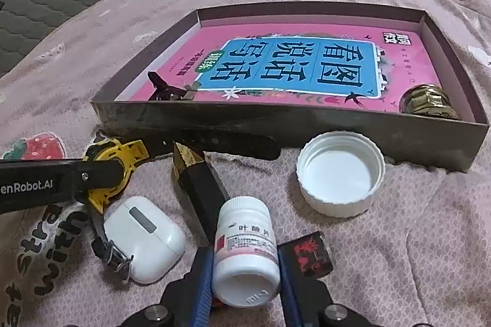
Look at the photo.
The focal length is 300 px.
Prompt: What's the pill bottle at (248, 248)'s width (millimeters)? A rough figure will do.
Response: 24

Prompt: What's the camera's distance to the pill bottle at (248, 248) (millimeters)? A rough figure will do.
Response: 106

